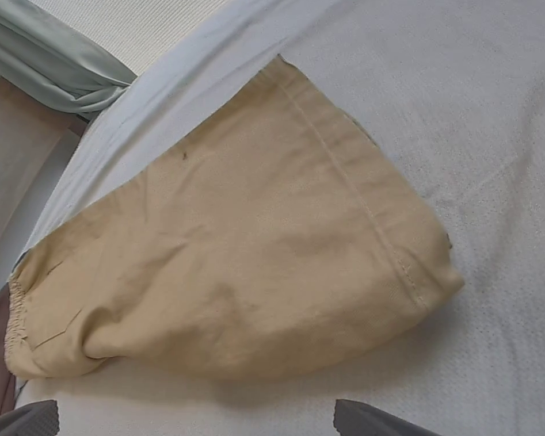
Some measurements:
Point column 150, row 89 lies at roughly 74.3 cm from the camera.
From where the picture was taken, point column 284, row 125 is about 22.8 cm away.
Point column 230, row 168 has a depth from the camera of 23.5 cm.
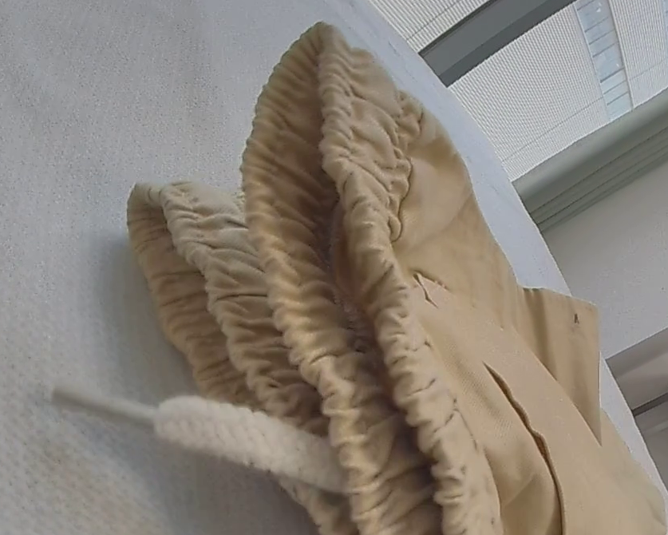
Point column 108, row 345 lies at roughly 8.0 cm from the camera.
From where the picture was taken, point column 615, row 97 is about 151.6 cm away.
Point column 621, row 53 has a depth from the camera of 132.9 cm.
